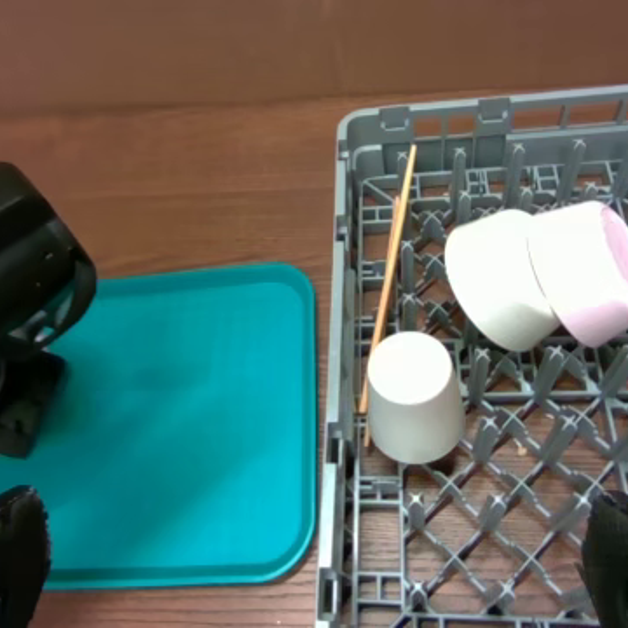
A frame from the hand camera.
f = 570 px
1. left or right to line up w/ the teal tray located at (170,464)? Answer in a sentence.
The answer is left.
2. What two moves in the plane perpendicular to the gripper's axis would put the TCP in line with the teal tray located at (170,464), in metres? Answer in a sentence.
It's 0.132 m left and 0.264 m down in the gripper's frame.
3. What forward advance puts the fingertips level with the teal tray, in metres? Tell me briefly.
About 0.331 m.
